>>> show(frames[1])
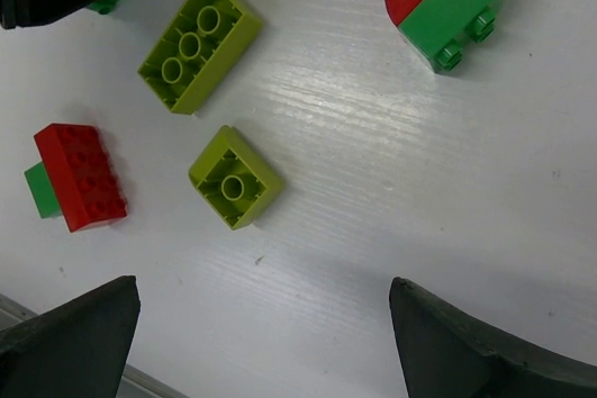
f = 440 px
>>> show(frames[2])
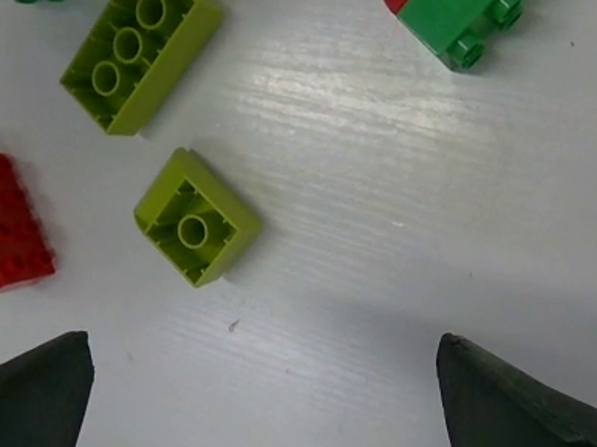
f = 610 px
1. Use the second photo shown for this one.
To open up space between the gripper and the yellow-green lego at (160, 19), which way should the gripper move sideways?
Right
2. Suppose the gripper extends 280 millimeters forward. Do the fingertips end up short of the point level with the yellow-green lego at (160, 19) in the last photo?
Nope
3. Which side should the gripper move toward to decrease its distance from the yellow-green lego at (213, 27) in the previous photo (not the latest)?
Left
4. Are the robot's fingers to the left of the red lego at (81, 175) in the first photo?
Nope
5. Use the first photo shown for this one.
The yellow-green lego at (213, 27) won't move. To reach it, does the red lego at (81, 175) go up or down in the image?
Up
